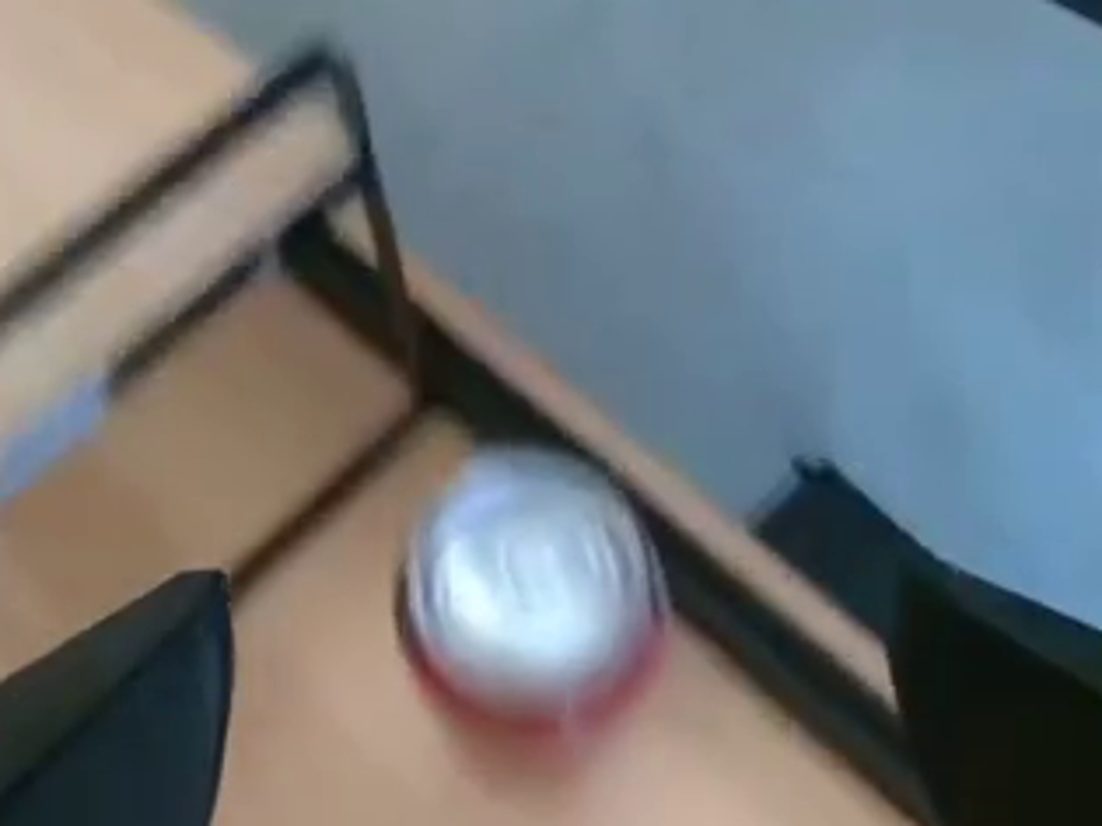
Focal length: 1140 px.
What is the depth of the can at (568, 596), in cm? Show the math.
Real size ≈ 6.1 cm
Edge pixels: (403, 567), (665, 614)
Size in pixels = √((665 - 403)² + (614 - 567)²) = 266 px
Distance = focal length × real size / size in pixels = 1140 × 6.1 / 266 = 26.1 cm
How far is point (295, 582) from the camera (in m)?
0.393
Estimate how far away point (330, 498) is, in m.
0.406
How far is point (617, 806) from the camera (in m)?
0.354
